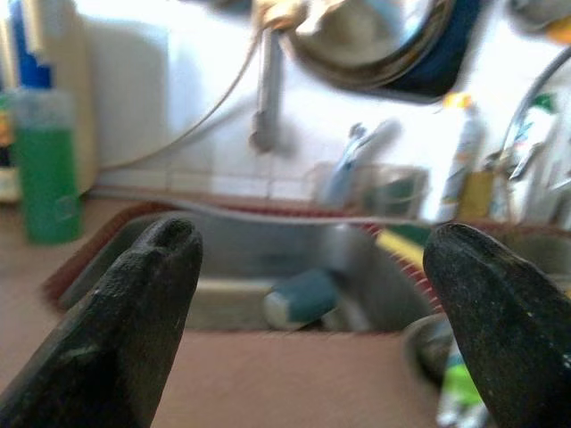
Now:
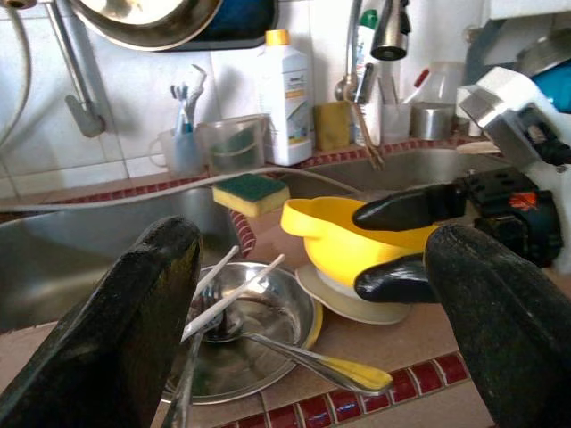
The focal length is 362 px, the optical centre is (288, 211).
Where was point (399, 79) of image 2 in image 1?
[547, 164]
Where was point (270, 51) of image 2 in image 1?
[449, 112]
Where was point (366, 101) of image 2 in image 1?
[519, 178]
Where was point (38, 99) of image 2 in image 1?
[222, 109]
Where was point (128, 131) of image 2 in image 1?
[286, 154]
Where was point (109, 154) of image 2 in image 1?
[261, 171]
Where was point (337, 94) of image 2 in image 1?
[484, 165]
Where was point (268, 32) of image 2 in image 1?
[448, 95]
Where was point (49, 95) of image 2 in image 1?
[231, 107]
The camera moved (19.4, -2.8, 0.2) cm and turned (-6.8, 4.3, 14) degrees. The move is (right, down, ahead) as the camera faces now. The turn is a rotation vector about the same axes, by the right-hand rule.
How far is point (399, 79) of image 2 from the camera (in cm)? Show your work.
Same point in image 1: (547, 164)
Lens distortion: small
With the camera's turn undone = (547, 164) rotated by (6.8, -4.3, -14) degrees = (492, 65)
Shift in x = 492 - 399 = 93 px
Pixels from centre = 492 - 288 = 204 px
Depth = (focal length * move right - pixels from centre * move ahead) / shift = (362 * 19.4 - 204 * 0.2) / 93 = (7022.8 - 40.8) / 93 = 6982 / 93 = 75.1 cm
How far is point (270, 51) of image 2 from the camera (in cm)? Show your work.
Same point in image 1: (449, 112)
Lens distortion: small
With the camera's turn undone = (449, 112) rotated by (6.8, -4.3, -14) degrees = (390, 34)
Shift in x = 390 - 270 = 120 px
Pixels from centre = 390 - 288 = 102 px
Depth = (focal length * move right - pixels from centre * move ahead) / shift = (362 * 19.4 - 102 * 0.2) / 120 = (7022.8 - 20.4) / 120 = 7002.4 / 120 = 58.4 cm
